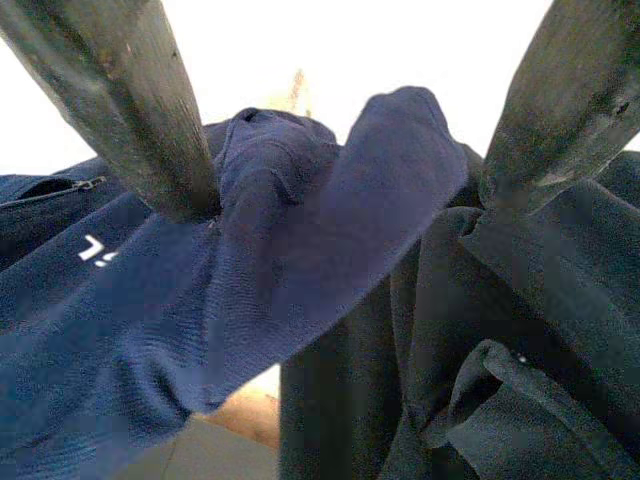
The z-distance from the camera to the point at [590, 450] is 9.0cm.
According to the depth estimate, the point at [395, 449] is 12.8cm from the camera.
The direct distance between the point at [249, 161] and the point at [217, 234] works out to 2.6cm.
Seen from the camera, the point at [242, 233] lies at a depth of 8.1cm.
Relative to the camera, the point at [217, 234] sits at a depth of 8.4cm.
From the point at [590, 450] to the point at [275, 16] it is 68.0cm.
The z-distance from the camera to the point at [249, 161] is 10.1cm.
